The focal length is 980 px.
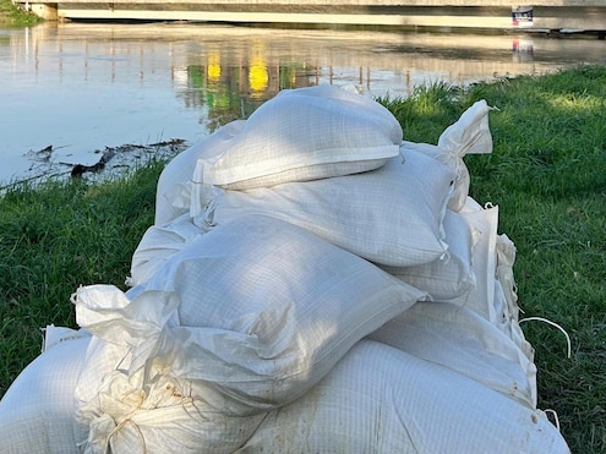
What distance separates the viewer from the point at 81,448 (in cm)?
169

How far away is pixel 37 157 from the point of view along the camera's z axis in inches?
258

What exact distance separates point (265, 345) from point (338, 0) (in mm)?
21644

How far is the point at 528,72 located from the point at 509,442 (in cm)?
1100

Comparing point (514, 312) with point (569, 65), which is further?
point (569, 65)

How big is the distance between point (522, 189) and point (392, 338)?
10.1 feet

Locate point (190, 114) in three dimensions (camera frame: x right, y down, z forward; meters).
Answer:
(-1.00, -1.00, 8.60)

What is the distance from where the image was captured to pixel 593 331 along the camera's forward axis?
10.1 feet

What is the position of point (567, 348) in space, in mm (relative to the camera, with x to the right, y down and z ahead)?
(758, 347, 2892)

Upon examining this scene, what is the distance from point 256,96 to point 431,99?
2688mm

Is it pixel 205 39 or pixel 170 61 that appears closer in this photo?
pixel 170 61

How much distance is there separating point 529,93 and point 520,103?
681 millimetres

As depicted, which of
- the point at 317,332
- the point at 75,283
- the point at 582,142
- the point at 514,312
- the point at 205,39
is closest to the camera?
the point at 317,332

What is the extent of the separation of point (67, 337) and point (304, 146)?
646mm

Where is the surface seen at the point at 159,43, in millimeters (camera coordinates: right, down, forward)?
(-2709, -3479, 18313)

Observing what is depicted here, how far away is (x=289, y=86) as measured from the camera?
10.5 metres

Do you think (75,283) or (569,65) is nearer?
(75,283)

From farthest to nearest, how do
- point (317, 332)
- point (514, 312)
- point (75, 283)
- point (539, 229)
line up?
1. point (539, 229)
2. point (75, 283)
3. point (514, 312)
4. point (317, 332)

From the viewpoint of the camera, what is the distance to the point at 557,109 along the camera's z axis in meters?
7.21

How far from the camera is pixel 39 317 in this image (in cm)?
302

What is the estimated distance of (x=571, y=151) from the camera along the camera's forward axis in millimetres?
5640

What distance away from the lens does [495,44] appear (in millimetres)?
18085

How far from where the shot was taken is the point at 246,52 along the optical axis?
1579 centimetres
